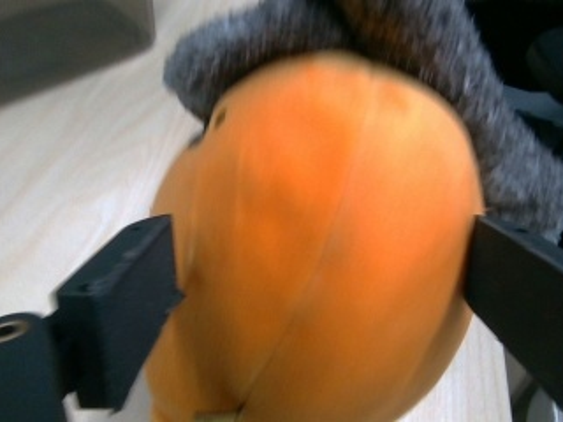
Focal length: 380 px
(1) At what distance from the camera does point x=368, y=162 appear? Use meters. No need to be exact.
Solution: 0.08 m
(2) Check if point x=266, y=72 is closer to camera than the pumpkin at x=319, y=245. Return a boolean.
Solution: false
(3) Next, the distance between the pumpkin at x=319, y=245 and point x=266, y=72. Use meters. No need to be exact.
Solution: 0.06 m
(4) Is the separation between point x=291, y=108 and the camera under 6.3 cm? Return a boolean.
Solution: false
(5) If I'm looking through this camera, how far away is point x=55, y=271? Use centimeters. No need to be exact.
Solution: 20 cm
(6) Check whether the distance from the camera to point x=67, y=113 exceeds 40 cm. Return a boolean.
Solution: false
